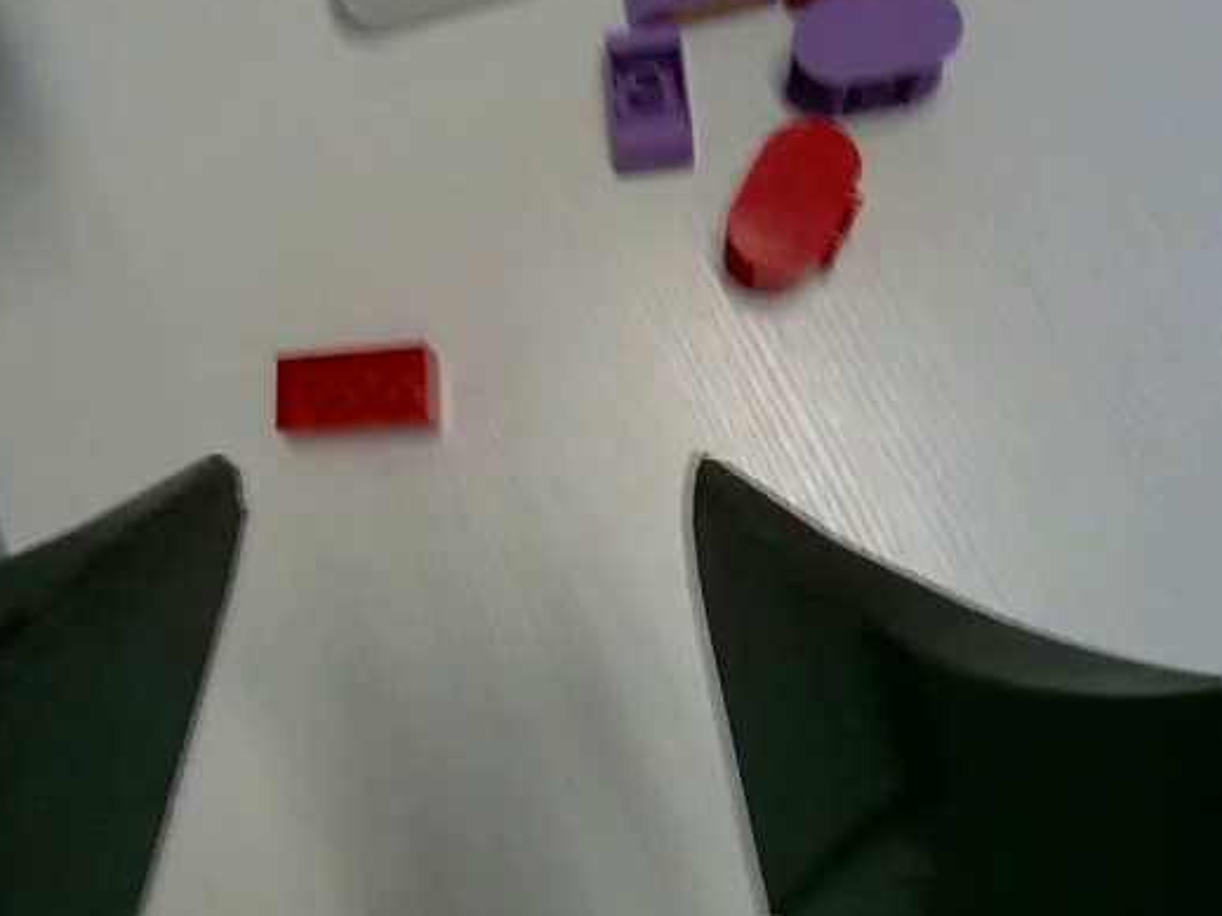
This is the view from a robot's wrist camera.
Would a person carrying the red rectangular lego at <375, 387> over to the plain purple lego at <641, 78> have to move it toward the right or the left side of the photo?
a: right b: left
a

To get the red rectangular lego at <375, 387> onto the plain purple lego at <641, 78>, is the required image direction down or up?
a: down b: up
b

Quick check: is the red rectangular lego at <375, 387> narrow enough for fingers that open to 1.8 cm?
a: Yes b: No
b

